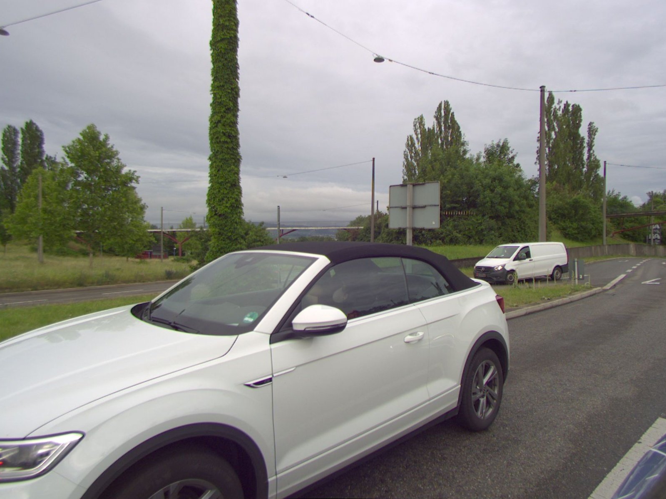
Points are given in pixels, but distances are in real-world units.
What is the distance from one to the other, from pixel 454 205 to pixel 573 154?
179 ft

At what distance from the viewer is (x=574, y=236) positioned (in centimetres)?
4572

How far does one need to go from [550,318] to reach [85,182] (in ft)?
107

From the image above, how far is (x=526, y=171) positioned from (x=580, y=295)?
24.3m

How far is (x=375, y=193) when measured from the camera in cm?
4285

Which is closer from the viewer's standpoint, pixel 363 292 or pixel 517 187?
pixel 363 292

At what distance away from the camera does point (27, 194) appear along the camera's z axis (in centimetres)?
5070

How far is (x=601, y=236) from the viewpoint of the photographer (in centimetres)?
5783

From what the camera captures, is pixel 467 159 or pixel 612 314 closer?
pixel 612 314

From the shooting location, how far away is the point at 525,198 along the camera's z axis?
33.8 metres

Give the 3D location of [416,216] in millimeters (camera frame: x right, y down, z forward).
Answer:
(2873, -1077, 14148)

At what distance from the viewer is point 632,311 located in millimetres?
9843

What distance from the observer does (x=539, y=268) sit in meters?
19.8

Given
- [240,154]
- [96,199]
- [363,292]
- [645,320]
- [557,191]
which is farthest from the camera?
[557,191]

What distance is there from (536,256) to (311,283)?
764 inches

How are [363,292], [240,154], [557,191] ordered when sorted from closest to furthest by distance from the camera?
[363,292] → [240,154] → [557,191]

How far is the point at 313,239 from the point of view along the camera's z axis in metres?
3.27

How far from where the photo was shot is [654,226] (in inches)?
3043

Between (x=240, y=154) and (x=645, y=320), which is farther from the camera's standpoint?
(x=240, y=154)

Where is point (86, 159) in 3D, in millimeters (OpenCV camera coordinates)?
(-17107, -6010, 28582)

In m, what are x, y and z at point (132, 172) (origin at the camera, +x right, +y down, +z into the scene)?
(-14.76, -5.44, 30.23)

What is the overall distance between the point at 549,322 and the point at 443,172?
30922 mm

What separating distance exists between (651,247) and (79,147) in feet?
280
